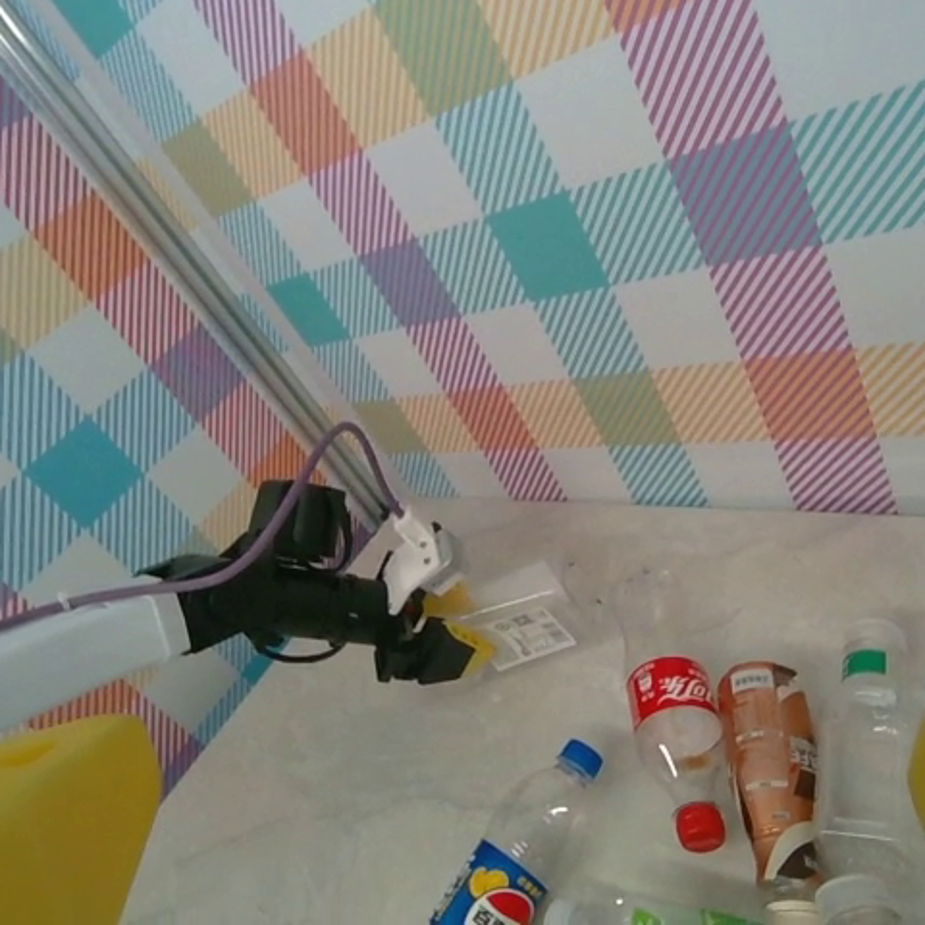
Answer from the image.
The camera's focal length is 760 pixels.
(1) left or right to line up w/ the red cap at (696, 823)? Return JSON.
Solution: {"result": "right"}
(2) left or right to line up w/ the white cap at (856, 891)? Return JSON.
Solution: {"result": "right"}
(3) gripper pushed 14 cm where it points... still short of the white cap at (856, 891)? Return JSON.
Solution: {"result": true}
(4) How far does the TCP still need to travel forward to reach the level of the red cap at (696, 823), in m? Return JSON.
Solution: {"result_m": 0.259}
